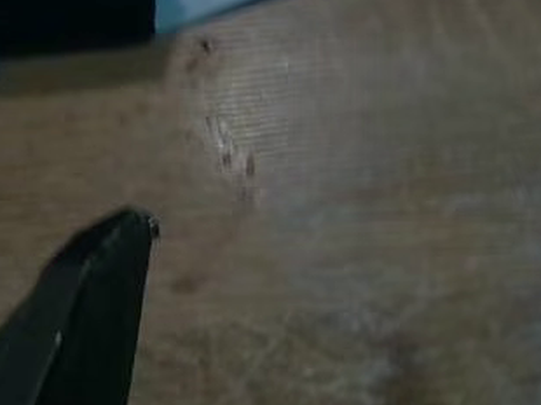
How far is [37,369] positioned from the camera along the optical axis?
0.073 m

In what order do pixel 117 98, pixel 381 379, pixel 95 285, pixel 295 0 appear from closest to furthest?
pixel 95 285
pixel 381 379
pixel 117 98
pixel 295 0

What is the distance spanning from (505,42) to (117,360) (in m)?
0.180

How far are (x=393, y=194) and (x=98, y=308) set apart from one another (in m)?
0.122

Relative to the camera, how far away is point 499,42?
227 millimetres

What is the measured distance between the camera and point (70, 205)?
195 millimetres

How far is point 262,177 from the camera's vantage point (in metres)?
0.200

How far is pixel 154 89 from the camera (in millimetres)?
220

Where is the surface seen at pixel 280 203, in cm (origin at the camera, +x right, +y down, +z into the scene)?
(0.3, 0.0, 19.4)

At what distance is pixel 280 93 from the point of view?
0.218m

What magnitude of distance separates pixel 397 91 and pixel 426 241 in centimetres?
5.4

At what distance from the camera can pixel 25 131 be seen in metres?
0.210

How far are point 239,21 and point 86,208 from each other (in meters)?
0.085

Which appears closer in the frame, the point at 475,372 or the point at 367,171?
the point at 475,372

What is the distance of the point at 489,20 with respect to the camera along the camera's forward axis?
23.3 cm

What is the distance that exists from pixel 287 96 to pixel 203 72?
0.029 m

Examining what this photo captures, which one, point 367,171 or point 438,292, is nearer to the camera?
point 438,292

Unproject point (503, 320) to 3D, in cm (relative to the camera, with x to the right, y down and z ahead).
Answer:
(5.6, 2.8, 17.3)

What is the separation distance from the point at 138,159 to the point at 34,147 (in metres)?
0.031

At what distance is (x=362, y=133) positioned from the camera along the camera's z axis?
207 mm

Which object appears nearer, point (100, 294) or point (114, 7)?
point (100, 294)

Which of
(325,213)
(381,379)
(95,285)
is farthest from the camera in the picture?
(325,213)

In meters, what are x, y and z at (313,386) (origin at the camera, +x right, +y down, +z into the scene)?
(0.010, 0.041, 0.166)
